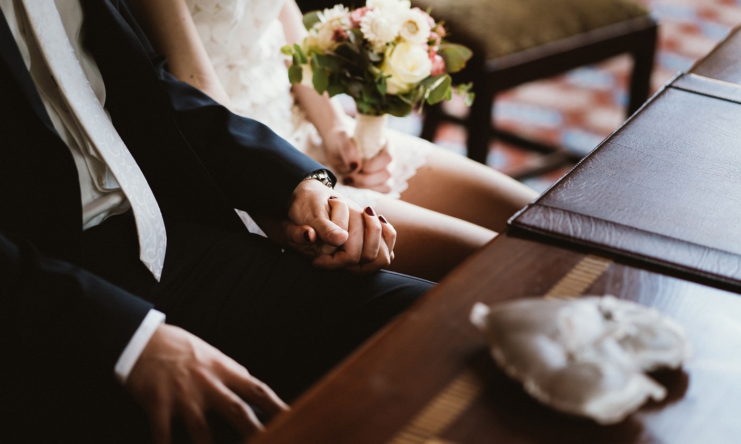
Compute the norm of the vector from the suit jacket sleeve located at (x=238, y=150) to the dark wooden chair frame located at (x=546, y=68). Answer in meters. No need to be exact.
1.1 m
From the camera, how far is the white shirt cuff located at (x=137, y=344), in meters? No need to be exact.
1.2 m
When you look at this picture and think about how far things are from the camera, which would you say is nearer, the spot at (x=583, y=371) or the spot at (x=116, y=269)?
The spot at (x=583, y=371)
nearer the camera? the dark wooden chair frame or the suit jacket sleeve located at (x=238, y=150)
The suit jacket sleeve
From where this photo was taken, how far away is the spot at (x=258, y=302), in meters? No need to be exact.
1.4 m
